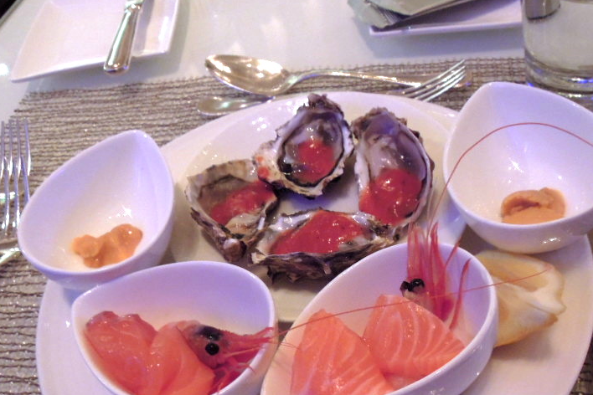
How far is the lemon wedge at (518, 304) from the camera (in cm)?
26.8
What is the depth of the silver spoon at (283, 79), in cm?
42.3
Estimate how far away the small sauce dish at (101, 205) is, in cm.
32.2
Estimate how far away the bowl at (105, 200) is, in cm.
32.2
